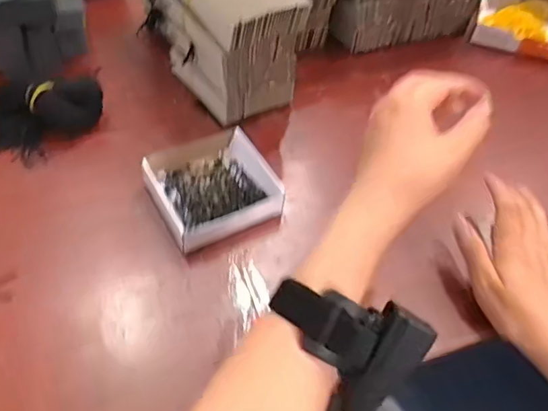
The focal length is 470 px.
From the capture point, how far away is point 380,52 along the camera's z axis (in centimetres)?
67.3

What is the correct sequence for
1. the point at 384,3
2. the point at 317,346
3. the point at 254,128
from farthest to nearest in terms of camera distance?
the point at 384,3 → the point at 254,128 → the point at 317,346

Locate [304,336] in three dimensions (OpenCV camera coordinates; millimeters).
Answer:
(15, 69, 267)

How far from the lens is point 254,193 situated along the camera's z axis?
1.505ft

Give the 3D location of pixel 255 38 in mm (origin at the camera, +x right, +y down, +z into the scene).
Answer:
(-20, -166, 453)

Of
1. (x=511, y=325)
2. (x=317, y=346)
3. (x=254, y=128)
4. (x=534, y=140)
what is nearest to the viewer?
(x=317, y=346)

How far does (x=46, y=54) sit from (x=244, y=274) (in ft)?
1.274

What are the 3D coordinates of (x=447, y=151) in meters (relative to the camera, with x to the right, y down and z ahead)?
(0.101, -0.033, 0.290)

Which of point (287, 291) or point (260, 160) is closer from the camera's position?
point (287, 291)

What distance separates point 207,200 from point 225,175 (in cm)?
3.9

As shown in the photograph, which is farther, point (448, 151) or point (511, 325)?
point (511, 325)

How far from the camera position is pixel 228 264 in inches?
16.26

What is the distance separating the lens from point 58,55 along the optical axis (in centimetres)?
56.3

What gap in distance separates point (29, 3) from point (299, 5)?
31.7cm

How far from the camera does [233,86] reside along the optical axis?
48.7 centimetres

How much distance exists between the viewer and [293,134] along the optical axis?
53.1 centimetres

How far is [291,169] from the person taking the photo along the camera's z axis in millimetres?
492

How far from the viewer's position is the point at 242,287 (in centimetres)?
39.8

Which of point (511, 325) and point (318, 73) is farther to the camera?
point (318, 73)

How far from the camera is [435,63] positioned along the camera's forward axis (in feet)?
2.310

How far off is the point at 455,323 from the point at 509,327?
40mm

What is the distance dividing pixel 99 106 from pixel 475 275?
15.85 inches

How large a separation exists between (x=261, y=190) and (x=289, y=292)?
0.617 ft
